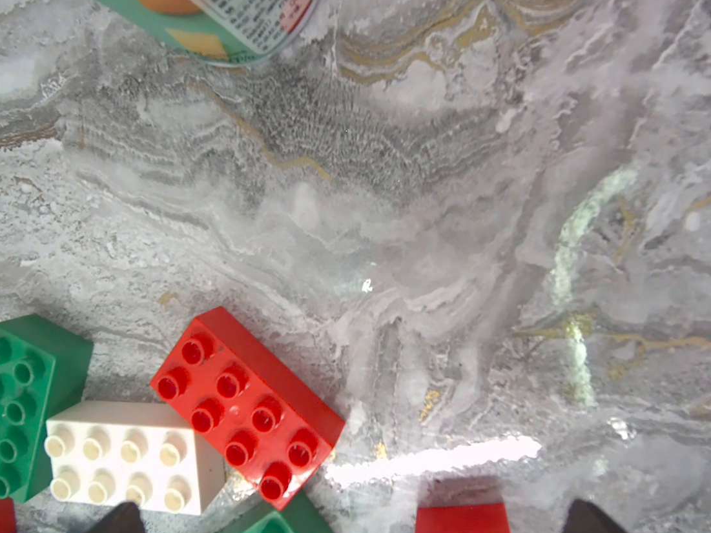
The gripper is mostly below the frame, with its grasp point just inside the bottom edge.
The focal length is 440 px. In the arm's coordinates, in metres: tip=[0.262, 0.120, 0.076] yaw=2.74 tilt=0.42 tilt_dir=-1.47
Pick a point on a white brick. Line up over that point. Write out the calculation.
White brick: at (132, 455)
Spot straight below the gripper: (390, 410)
Gap right in the picture ≈ -0.092 m
Gap up in the picture ≈ -0.016 m
Picture right, in the arm's axes = (cos(yaw), sin(yaw)) = (cos(2.74), sin(2.74)) = (-0.920, 0.391)
Picture up, in the arm's axes = (-sin(yaw), cos(yaw)) = (-0.391, -0.920)
Move = gap right · picture right + gap up · picture up = -0.092 · (-0.920, 0.391) + (-0.016) · (-0.391, -0.920) = (0.091, -0.021) m
New position = tip + move = (0.262, 0.120) + (0.091, -0.021) = (0.353, 0.099) m
Length of the move = √(0.091² + (-0.021)²) = 0.093 m
Lined up to begin with (within 0.02 m)? 0.093 ≥ 0.02, so no
